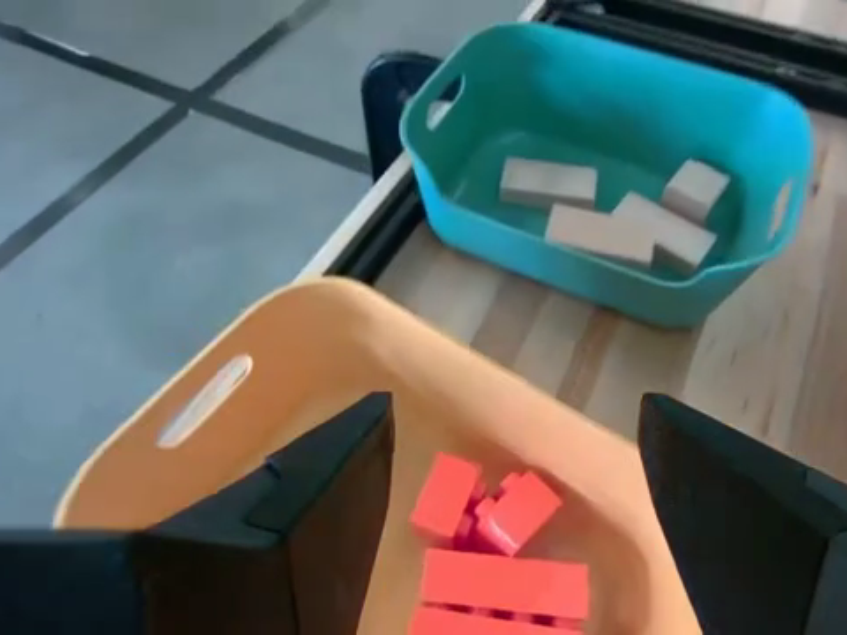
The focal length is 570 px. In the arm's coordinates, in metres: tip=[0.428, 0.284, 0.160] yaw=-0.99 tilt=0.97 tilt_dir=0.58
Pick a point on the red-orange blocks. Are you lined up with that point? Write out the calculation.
Red-orange blocks: pixel (498, 540)
Going straight down, the gripper lands at: (507, 581)
Gap right in the picture ≈ -0.003 m
Gap up in the picture ≈ 0.015 m
Picture right, in the arm's axes = (cos(yaw), sin(yaw)) = (cos(-0.99), sin(-0.99)) = (0.549, -0.836)
Picture up, in the arm's axes = (-sin(yaw), cos(yaw)) = (0.836, 0.549)
Move = gap right * picture right + gap up * picture up = -0.003 * (0.549, -0.836) + 0.015 * (0.836, 0.549) = (0.011, 0.011) m
Goal = tip + move = (0.428, 0.284) + (0.011, 0.011) = (0.439, 0.295) m
Length of the move = sqrt(0.011^2 + 0.011^2) = 0.016 m
Lined up (within 0.02 m)? 0.016 < 0.02, so yes
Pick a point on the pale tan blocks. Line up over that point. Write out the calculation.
Pale tan blocks: pixel (602, 233)
Going straight down, the gripper lands at: (507, 581)
Gap right in the picture ≈ 0.061 m
Gap up in the picture ≈ 0.182 m
Picture right, in the arm's axes = (cos(yaw), sin(yaw)) = (cos(-0.99), sin(-0.99)) = (0.549, -0.836)
Picture up, in the arm's axes = (-sin(yaw), cos(yaw)) = (0.836, 0.549)
Move = gap right * picture right + gap up * picture up = 0.061 * (0.549, -0.836) + 0.182 * (0.836, 0.549) = (0.186, 0.049) m
Goal = tip + move = (0.428, 0.284) + (0.186, 0.049) = (0.614, 0.333) m
Length of the move = sqrt(0.186^2 + 0.049^2) = 0.192 m
Lined up to begin with (within 0.02 m)? 0.192 >= 0.02, so no
